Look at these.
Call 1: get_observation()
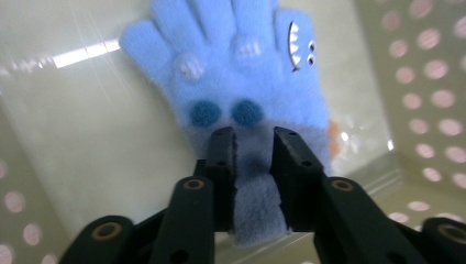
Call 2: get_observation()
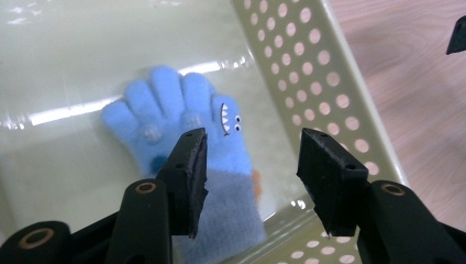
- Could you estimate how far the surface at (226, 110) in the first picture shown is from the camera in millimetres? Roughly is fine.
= 100
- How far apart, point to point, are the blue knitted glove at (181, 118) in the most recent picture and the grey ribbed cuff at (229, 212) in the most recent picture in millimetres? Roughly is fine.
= 70
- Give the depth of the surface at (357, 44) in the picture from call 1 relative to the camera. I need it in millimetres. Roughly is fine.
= 146
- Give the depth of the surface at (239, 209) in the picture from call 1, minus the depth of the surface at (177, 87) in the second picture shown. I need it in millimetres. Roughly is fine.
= -77
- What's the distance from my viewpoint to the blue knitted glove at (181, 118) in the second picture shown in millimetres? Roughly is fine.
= 165
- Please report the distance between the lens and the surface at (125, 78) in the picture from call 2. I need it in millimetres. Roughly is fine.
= 177
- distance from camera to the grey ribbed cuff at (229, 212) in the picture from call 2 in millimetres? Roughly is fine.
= 155
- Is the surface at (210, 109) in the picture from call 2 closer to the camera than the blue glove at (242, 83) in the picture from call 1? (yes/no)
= No
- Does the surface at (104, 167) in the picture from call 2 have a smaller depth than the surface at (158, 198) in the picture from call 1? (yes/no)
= No
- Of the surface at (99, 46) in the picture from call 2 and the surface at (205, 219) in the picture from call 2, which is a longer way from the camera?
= surface at (99, 46) in the picture from call 2
